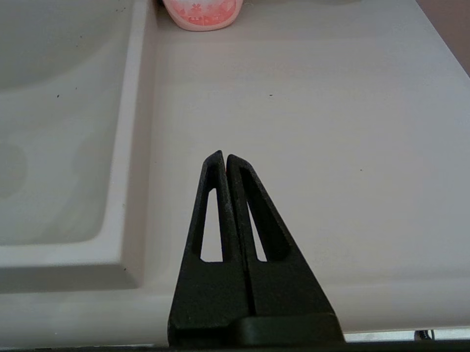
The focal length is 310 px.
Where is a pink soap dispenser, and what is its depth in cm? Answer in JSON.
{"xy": [200, 15], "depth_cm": 39.1}
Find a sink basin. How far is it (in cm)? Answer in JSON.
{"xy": [30, 67], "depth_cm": 41.8}
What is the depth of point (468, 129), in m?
0.317
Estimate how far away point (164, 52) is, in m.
0.397
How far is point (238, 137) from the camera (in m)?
0.327
